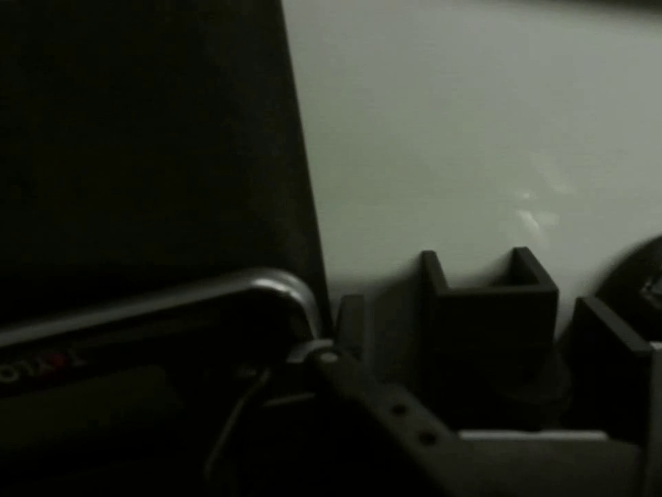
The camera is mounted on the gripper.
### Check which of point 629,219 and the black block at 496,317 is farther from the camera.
point 629,219

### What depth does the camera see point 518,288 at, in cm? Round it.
13

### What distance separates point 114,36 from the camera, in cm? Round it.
11

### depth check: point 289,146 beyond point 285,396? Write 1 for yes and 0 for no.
1

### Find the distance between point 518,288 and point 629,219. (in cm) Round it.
5

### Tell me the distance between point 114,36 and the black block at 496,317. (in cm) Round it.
11

